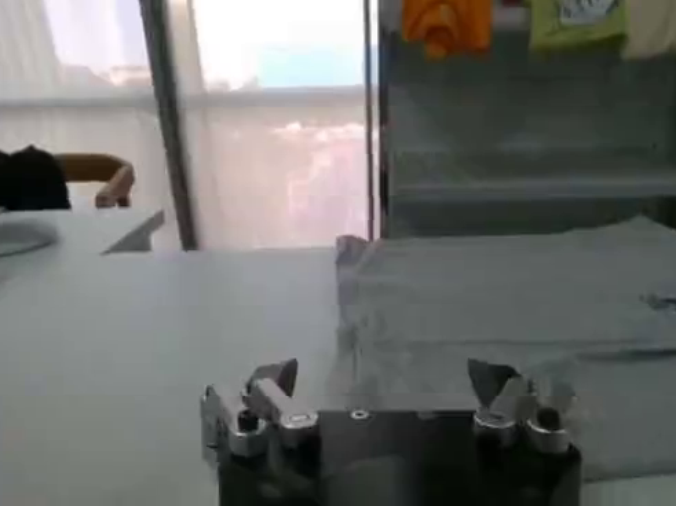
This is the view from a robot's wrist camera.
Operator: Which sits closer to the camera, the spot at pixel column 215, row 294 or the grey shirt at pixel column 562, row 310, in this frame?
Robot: The grey shirt at pixel column 562, row 310, I think.
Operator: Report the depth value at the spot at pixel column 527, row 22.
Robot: 35.8 in, roughly.
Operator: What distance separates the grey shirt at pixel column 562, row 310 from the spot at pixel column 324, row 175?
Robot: About 52.0 in, straight-line.
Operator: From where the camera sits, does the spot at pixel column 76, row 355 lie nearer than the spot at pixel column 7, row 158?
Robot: yes
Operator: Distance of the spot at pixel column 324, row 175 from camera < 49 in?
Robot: no
